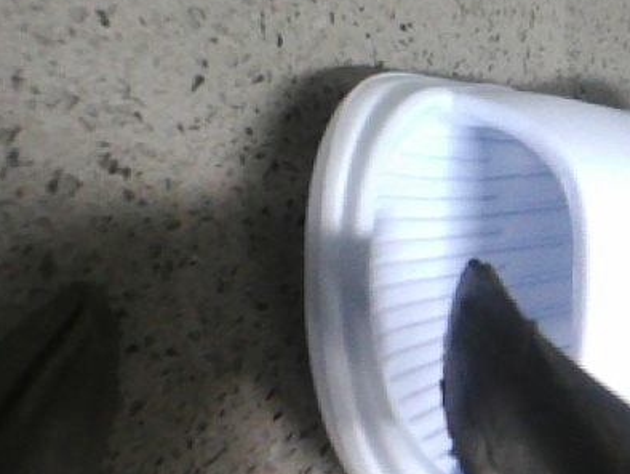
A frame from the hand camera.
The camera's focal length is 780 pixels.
**What is the depth value of point (354,199)?
A) 7cm B) 3cm C) 13cm D) 27cm**
C)

**Would point (613,80) be farther from the viewpoint than point (410,316)?
A) No B) Yes**
B)

**What is the depth value of point (488,159)?
A) 8cm B) 30cm C) 16cm**
C)

**I want to know how far point (328,445) is from the camera.
A) 17cm B) 9cm**
A)

**How far is point (354,199) to point (410,316)?
A) 1cm B) 3cm**
B)

**How far off is point (582,317) from whoever took this picture?
A) 15cm B) 27cm**
A)

**How far does point (328,445) sit from point (582,317)?
A) 6cm B) 3cm**
A)

**What is the distance between the camera and point (303,449)?
A) 11cm B) 16cm**
B)

